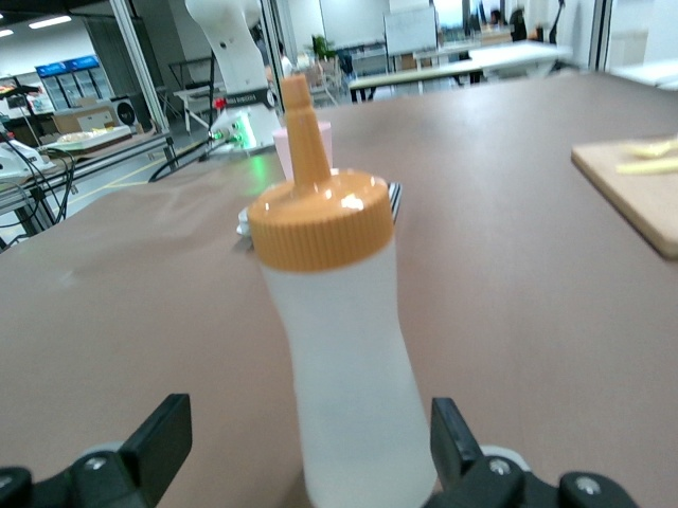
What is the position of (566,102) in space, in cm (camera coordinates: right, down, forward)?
(56.3, -38.5, 101.8)

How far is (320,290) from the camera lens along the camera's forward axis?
0.135m

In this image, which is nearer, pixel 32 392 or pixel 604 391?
pixel 604 391

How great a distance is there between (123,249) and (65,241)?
0.155 meters

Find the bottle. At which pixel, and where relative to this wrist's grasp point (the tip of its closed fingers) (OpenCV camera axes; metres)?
[345,348], offset (0.012, -0.027, -0.019)

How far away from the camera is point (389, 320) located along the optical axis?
0.475 ft

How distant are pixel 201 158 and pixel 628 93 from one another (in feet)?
3.570

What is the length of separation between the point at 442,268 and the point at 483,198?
18.8cm

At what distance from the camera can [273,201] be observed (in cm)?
14.1

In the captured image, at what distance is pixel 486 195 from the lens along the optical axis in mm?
547

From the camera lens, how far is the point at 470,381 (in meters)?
0.265

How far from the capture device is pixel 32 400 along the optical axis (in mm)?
317

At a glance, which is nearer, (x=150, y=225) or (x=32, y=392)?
(x=32, y=392)

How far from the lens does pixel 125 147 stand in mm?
1708

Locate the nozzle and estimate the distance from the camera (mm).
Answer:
(306, 143), 139 mm

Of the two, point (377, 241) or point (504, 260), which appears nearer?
point (377, 241)

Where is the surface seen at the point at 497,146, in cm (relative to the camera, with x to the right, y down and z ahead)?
(28.7, -20.1, 75.2)

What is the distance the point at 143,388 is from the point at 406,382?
0.772 feet

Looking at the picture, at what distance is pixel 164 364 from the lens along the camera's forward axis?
0.332 m
